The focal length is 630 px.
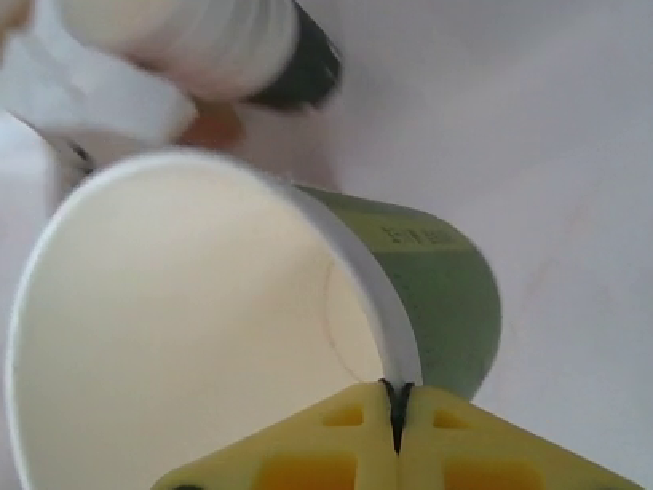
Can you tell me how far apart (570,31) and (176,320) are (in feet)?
1.098

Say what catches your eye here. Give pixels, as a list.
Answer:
- lidless olive-green cup [433,281]

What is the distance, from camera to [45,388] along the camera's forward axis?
0.449ft

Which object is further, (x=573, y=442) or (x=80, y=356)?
(x=573, y=442)

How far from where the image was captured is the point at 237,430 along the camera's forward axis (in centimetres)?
16.3

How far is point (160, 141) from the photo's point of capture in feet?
1.528

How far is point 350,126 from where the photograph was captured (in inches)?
17.74

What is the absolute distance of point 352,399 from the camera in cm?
8.6

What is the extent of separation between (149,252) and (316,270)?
0.167ft

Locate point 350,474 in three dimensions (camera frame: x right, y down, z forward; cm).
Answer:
(0.3, 2.6, 7.4)

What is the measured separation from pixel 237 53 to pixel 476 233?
187 mm

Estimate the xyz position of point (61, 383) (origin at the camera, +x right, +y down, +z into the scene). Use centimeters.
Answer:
(-5.5, 2.9, 13.9)

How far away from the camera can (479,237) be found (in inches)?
15.85

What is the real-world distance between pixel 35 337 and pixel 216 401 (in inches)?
1.83

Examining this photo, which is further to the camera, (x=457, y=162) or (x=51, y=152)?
(x=457, y=162)

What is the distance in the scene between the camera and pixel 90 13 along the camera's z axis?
319mm

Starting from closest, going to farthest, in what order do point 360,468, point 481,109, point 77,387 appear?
point 360,468 < point 77,387 < point 481,109

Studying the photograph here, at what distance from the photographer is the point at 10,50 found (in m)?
0.555
